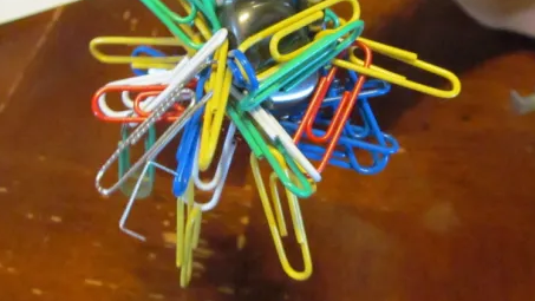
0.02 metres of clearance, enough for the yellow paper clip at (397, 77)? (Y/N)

Y

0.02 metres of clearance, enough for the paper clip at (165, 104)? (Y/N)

Y

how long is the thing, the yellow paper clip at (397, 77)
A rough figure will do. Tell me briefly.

0.03 metres, roughly.

